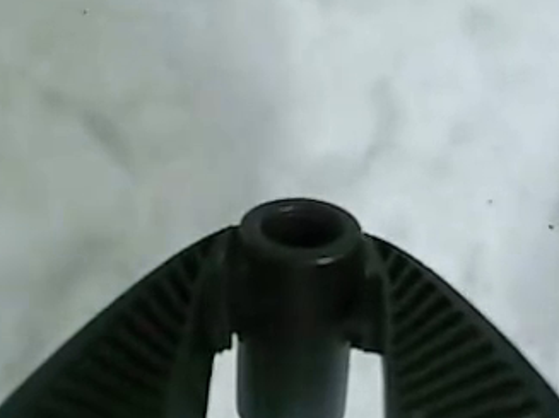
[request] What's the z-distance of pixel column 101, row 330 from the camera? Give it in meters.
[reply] 0.109m
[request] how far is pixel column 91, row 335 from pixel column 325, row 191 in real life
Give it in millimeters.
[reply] 63mm
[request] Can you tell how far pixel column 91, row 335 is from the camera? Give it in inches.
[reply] 4.3in
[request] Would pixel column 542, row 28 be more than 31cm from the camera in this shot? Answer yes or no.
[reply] No
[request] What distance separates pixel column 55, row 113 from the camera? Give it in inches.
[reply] 6.0in
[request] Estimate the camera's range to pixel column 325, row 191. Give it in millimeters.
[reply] 156mm
